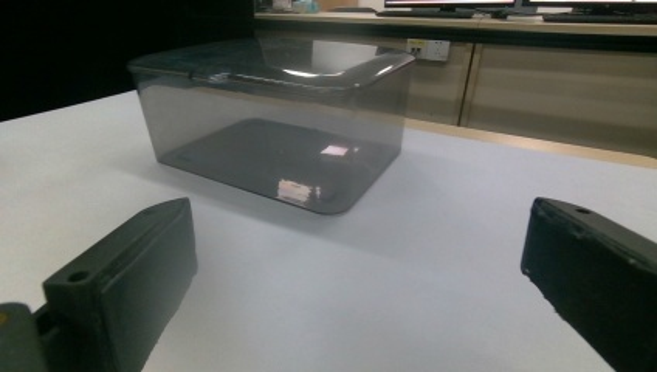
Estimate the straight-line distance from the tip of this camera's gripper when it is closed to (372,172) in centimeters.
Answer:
18.9

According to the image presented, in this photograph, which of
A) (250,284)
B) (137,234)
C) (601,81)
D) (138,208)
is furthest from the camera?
(601,81)

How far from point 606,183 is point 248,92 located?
32.7 cm

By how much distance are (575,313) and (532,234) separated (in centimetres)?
2.0

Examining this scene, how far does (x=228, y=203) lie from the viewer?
0.926ft

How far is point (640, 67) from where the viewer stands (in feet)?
3.72

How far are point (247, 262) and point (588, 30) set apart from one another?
43.26 inches

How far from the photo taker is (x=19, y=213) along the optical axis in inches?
10.71

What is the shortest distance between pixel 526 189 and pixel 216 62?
28.7cm

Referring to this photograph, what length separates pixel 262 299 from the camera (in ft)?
0.64

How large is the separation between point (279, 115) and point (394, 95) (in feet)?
0.37

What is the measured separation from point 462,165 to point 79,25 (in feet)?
4.38

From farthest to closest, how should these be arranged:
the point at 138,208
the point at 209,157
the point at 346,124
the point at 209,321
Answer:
the point at 209,157 > the point at 138,208 > the point at 346,124 > the point at 209,321

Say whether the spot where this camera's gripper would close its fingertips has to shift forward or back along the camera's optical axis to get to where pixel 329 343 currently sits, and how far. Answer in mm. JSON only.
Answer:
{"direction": "forward", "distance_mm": 58}

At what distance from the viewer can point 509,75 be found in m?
1.31

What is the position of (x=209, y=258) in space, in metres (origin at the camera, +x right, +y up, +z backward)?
(-0.079, -0.049, -0.226)

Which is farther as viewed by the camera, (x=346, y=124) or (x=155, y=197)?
(x=155, y=197)

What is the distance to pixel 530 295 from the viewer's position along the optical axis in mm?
195

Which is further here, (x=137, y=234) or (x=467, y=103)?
(x=467, y=103)

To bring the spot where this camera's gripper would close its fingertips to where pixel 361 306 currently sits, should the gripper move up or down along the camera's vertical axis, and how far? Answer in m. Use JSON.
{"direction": "down", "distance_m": 0.062}

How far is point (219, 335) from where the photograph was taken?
0.17 m

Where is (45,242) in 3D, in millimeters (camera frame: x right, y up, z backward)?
(-202, -41, -239)

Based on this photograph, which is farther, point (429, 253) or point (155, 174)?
point (155, 174)

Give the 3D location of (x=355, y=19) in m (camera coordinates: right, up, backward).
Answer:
(0.114, 0.679, -1.373)

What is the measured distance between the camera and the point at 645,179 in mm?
315

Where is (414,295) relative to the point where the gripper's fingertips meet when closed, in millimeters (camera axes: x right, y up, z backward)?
(42, -58, -84)

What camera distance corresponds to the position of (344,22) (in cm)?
144.1
